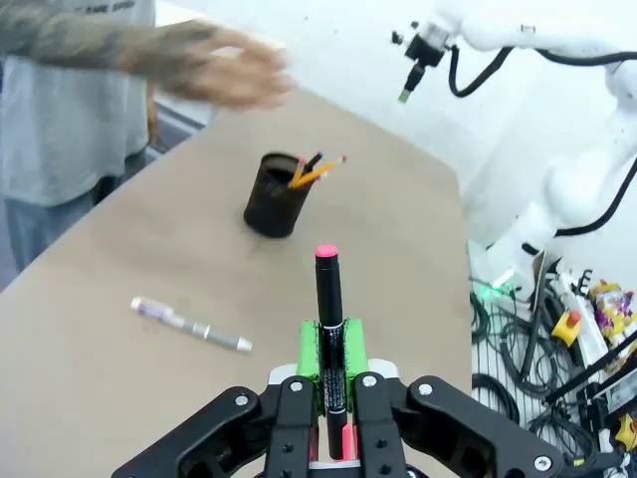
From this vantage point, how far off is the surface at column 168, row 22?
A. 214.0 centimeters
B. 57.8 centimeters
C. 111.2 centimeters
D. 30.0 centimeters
C.
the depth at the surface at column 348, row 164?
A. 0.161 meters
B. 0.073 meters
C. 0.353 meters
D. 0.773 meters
D.
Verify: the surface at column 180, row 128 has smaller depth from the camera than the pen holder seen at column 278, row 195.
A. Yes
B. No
B.
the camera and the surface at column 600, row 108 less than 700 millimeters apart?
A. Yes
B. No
B.
